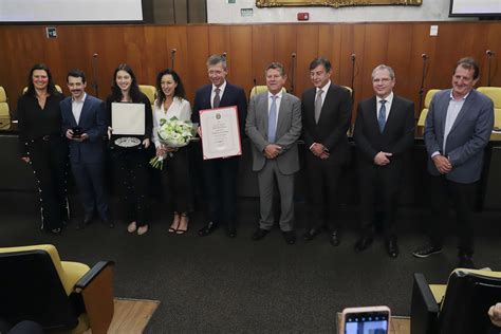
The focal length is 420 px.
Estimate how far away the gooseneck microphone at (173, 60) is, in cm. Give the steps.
Edge pixels: (174, 48), (172, 70)
Real size across the view ~ 36.1 cm
Size in the image = sqrt((174 - 172)**2 + (70 - 48)**2) = 22 px
Distance = focal length * real size / size in the image = 420 * 36.1 / 22 = 689.2 cm
